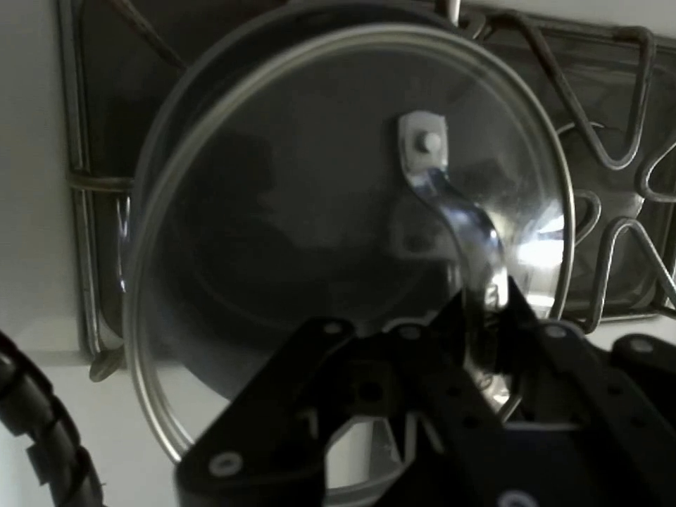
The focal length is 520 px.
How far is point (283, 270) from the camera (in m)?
0.17
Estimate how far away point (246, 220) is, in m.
0.16
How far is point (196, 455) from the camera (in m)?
0.09
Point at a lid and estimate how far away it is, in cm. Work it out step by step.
Pixel: (293, 233)
Endpoints: (133, 254), (557, 142)
Size in the image = √((557 - 133)² + (254 - 142)²) = 439 px
True size ≈ 15.0 cm
Distance = focal length × true size / size in the image = 520 × 15.0 / 439 = 17.8 cm
